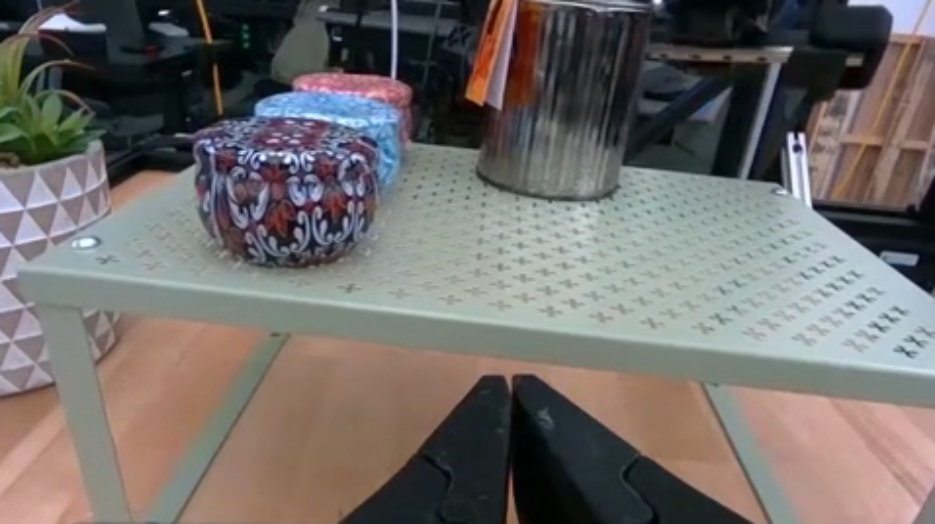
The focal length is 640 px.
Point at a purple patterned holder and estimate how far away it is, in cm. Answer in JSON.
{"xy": [286, 169], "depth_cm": 18.3}
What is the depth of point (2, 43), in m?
0.35
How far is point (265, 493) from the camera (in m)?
0.29
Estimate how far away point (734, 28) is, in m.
0.40
